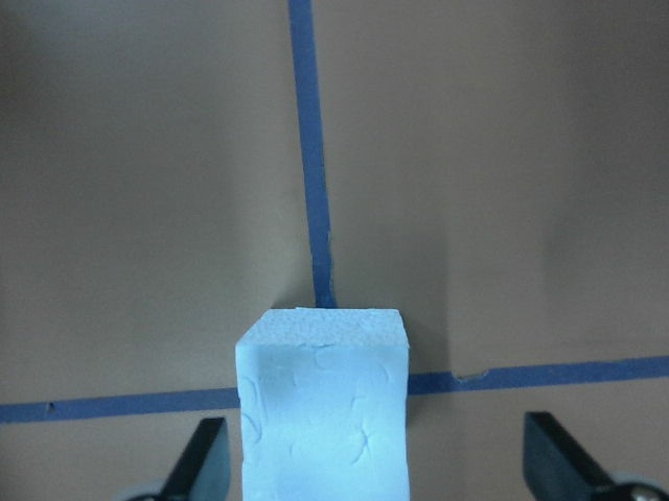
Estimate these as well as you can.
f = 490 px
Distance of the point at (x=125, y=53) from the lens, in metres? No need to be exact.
0.21 m
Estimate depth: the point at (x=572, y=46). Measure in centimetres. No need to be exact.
20 cm
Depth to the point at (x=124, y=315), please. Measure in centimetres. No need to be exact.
23 cm
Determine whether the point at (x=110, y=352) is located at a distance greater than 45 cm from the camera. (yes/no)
No
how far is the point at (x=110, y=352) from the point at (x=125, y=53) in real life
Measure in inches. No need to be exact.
5 in
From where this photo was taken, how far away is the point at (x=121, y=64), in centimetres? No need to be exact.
21 cm
